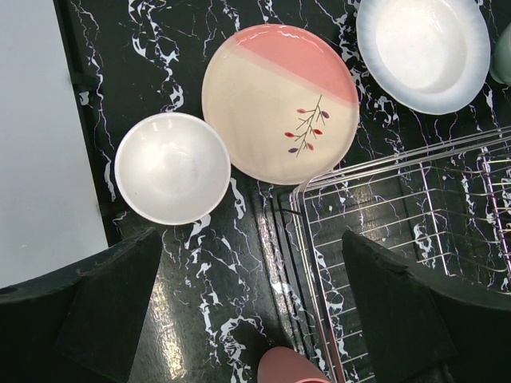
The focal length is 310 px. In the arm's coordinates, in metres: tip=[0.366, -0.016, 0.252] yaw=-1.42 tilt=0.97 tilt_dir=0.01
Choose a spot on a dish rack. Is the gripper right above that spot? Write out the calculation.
Dish rack: pixel (433, 203)
Going straight down, the gripper lands at: (213, 226)
Gap right in the picture ≈ 0.318 m
Gap up in the picture ≈ 0.038 m
Picture right, in the arm's axes = (cos(yaw), sin(yaw)) = (cos(-1.42), sin(-1.42)) = (0.150, -0.989)
Picture up, in the arm's axes = (-sin(yaw), cos(yaw)) = (0.989, 0.150)
Move = gap right * picture right + gap up * picture up = 0.318 * (0.150, -0.989) + 0.038 * (0.989, 0.150) = (0.085, -0.309) m
Goal = tip + move = (0.366, -0.016) + (0.085, -0.309) = (0.451, -0.325) m
Length of the move = sqrt(0.085^2 + (-0.309)^2) = 0.320 m
Lined up (within 0.02 m)? 0.320 >= 0.02, so no
